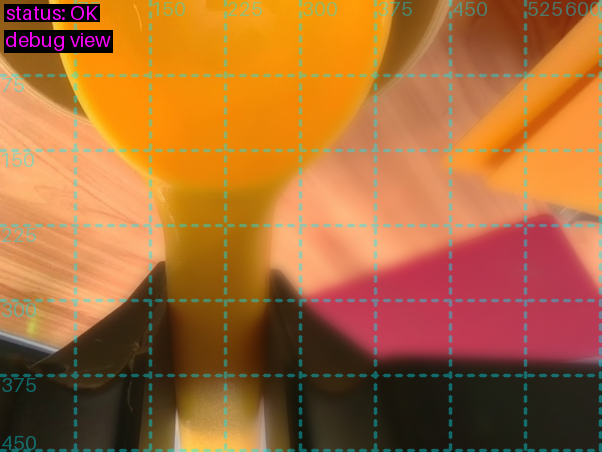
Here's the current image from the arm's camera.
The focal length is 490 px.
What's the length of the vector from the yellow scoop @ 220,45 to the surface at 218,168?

Approximately 21 millimetres

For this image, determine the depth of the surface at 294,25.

Approximately 82 millimetres

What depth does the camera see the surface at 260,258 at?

Approximately 102 millimetres

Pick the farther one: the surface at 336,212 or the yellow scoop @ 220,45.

The surface at 336,212

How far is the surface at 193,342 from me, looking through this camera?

Approximately 107 millimetres

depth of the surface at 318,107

Approximately 88 millimetres

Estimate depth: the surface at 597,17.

Approximately 121 millimetres

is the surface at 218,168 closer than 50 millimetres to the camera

No

